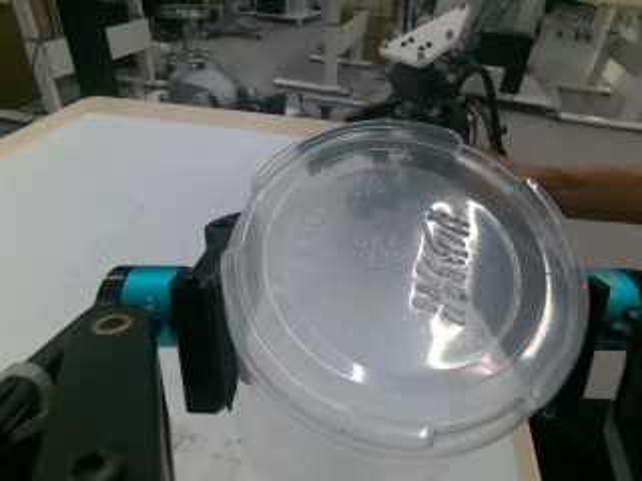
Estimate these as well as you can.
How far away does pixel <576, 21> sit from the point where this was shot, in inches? 121.5
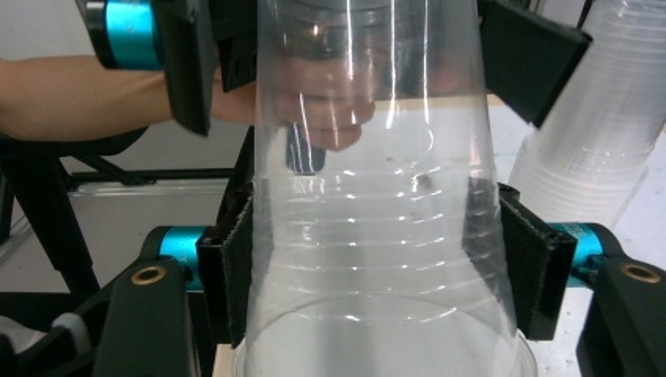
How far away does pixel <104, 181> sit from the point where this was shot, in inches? 61.1
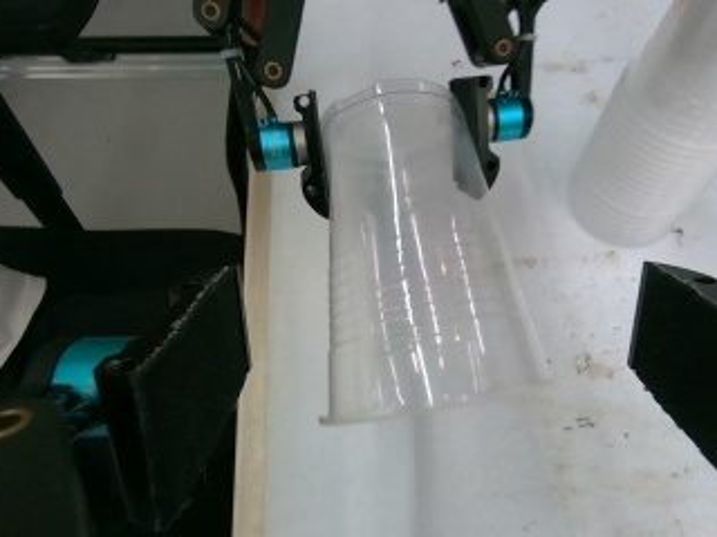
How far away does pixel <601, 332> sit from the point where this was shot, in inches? 10.4
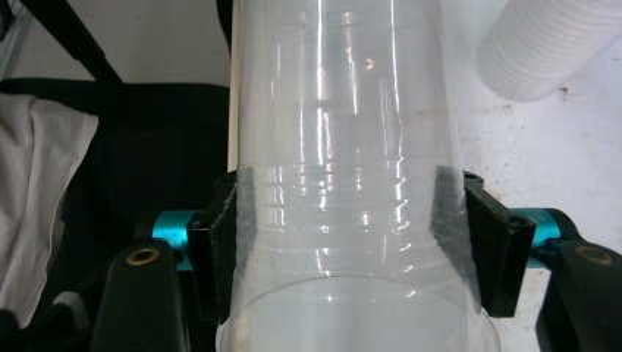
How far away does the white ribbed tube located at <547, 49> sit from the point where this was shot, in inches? 8.1
